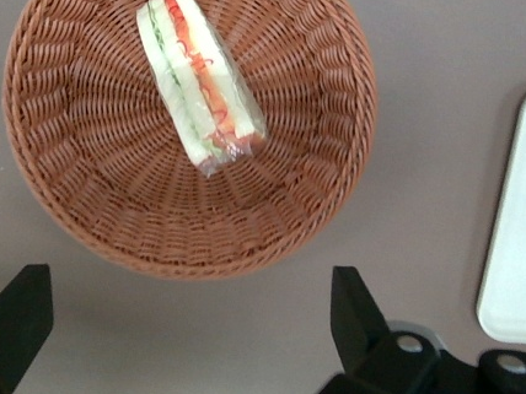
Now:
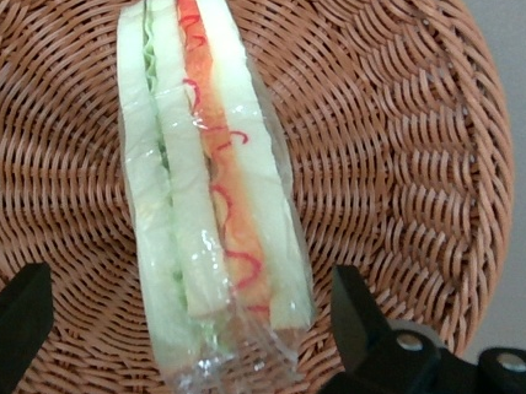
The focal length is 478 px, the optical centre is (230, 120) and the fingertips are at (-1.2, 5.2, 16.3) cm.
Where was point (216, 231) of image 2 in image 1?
[206, 104]
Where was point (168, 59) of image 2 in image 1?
[167, 32]
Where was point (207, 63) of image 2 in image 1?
[186, 29]
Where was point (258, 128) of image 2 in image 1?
[217, 55]
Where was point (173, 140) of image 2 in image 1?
[178, 70]
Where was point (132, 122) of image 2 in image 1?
[157, 68]
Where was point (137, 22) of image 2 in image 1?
[146, 17]
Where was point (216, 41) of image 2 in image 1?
[189, 16]
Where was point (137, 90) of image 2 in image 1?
[155, 52]
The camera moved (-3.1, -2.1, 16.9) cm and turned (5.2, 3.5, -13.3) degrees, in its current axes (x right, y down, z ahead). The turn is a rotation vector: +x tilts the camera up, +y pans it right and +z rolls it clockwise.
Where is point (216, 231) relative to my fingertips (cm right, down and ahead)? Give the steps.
Match in image 1: (206, 104)
Lens distortion: small
With the camera's turn undone = (206, 104) rotated by (-5.2, -3.5, 13.3) degrees = (176, 139)
Parallax in y = 139 − 231 = -92 px
Pixels from centre = 139 − 120 = 19 px
Depth = (focal length × move down − pixels from centre × move ahead) ÷ parallax = (478 × (-2.1) − 19 × 16.9) ÷ (-92) = (-1003.8 − 321.1) ÷ (-92) = -1324.9 ÷ (-92) = 14.4 cm
Right of the camera = (x − centre x) × depth ÷ focal length = (216 − 230) × 14.4 ÷ 478 = -0.4 cm
Down from the camera = (y − centre y) × depth ÷ focal length = (231 − 120) × 14.4 ÷ 478 = 3.3 cm
From the fingertips = (right, down, depth) − fingertips = (-0.4, 3.3, 14.4) − (-1.2, 5.2, 16.3) = (0.8, -1.9, -1.9) cm
Between the fingers? no
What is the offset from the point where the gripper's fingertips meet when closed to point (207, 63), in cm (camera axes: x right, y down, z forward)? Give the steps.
Match in image 1: (186, 29)
Lens distortion: small
With the camera's turn undone = (186, 29) rotated by (-5.2, -3.5, 13.3) degrees = (174, 62)
Parallax in x = 174 − 207 = -33 px
Pixels from centre = 174 − 230 = -56 px
Depth = (focal length × move right − pixels from centre × move ahead) ÷ parallax = (478 × (-3.1) − (-56) × 16.9) ÷ (-33) = (-1481.8 − (-946.4)) ÷ (-33) = -535.4 ÷ (-33) = 16.2 cm
Right of the camera = (x − centre x) × depth ÷ focal length = (207 − 230) × 16.2 ÷ 478 = -0.8 cm
Down from the camera = (y − centre y) × depth ÷ focal length = (63 − 120) × 16.2 ÷ 478 = -1.9 cm
From the fingertips = (right, down, depth) − fingertips = (-0.8, -1.9, 16.2) − (-1.2, 5.2, 16.3) = (0.4, -7.1, -0.1) cm
Between the fingers? no
